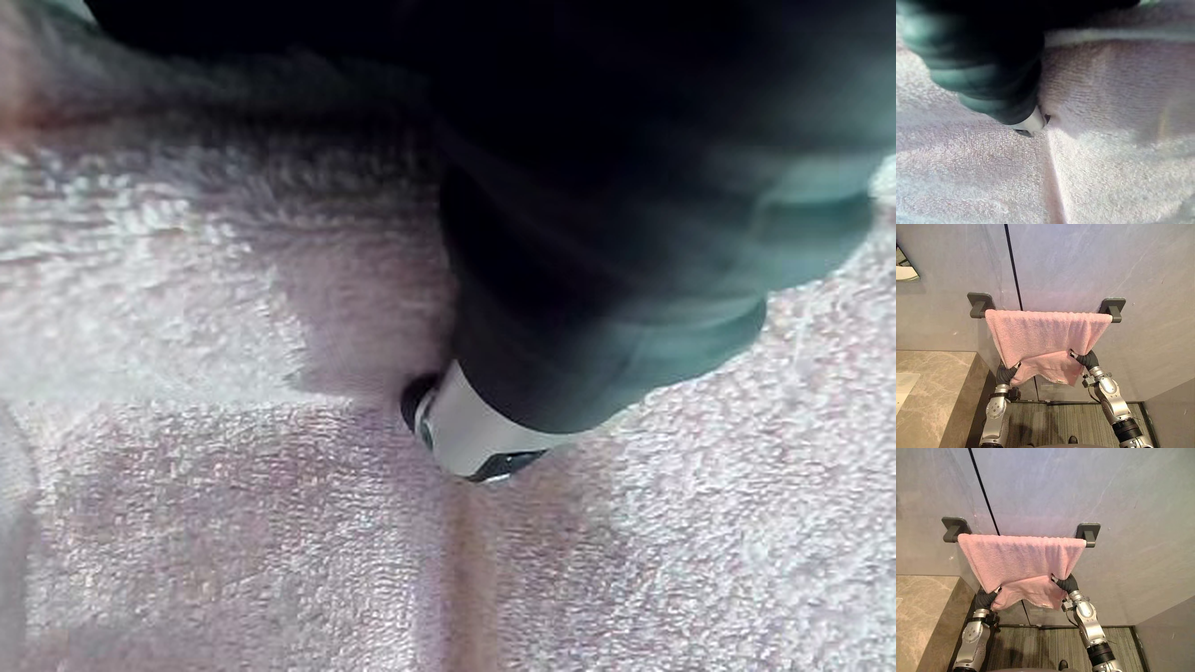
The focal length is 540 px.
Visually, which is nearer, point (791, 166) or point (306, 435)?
point (791, 166)

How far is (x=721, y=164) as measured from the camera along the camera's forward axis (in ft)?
0.20

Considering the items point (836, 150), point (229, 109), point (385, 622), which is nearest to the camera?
point (836, 150)

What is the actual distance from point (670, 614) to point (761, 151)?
3.51 inches

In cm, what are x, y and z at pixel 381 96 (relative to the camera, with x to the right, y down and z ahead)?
(-1.2, -4.4, 10.2)

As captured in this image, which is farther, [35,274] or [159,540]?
[159,540]

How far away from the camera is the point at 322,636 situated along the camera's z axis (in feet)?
0.41

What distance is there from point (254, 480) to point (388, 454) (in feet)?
0.11

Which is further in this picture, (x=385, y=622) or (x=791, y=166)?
(x=385, y=622)

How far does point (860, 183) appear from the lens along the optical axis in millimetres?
61

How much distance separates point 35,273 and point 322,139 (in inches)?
2.23

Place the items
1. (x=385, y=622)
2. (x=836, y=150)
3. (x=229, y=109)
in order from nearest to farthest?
(x=836, y=150) < (x=229, y=109) < (x=385, y=622)

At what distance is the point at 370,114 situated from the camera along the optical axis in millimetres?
100

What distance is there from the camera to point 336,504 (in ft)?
0.42

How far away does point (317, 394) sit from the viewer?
0.12m

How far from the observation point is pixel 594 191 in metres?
0.07

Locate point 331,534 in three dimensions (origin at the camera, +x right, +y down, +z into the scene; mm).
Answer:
(-27, 47, 127)

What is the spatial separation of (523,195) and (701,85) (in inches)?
1.17

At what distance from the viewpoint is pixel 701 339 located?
0.08 meters

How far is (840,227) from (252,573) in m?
0.13

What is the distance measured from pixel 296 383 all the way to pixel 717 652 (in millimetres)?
102

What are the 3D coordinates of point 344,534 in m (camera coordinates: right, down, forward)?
(-0.025, 0.047, 0.126)

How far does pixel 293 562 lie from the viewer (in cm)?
12.6
